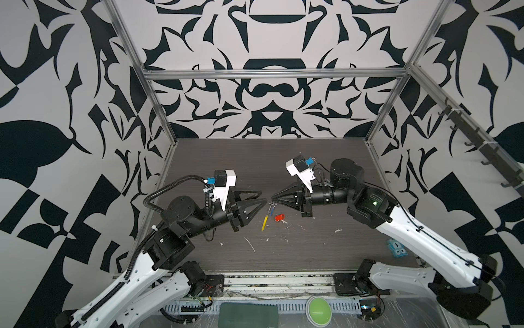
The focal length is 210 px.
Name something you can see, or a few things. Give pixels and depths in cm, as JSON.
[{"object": "dark green pad", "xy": [229, 313], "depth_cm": 68.9}, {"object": "white slotted cable duct", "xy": [174, 306], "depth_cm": 71.7}, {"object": "green round button", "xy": [317, 307], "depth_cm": 69.2}]
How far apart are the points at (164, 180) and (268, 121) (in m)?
0.64
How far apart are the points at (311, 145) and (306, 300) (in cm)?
79.1
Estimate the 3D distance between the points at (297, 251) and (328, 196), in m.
0.44
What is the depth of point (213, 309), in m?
0.71
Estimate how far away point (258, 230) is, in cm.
89.6
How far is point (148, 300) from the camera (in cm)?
54.2
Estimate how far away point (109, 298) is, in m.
0.41
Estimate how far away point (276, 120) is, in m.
1.17
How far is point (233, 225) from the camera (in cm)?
48.5
